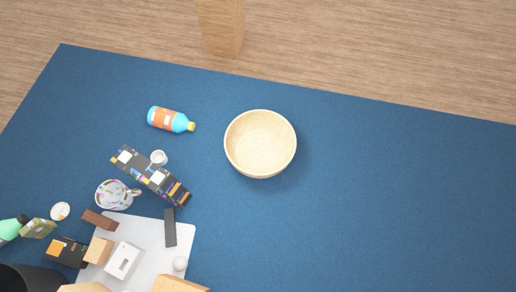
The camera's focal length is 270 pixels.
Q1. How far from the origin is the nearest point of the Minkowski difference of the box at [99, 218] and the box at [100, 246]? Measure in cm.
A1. 2.5

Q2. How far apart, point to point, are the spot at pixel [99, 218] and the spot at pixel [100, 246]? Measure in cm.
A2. 8.1

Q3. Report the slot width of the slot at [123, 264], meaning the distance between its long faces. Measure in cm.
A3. 1.4

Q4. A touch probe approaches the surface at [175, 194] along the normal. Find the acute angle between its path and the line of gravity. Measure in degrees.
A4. 90

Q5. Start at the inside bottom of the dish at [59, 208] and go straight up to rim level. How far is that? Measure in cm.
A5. 0.8

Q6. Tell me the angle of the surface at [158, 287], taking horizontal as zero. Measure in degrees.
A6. 0

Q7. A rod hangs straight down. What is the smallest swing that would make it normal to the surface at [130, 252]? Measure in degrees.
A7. 0

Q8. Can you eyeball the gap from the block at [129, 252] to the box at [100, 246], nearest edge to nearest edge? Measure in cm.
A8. 2.7

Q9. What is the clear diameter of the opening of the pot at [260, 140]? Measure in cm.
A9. 21.6

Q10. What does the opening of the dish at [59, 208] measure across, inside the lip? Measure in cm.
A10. 5.4

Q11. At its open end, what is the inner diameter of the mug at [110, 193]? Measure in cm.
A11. 8.4

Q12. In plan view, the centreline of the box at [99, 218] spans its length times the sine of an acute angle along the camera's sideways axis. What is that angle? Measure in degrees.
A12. 67

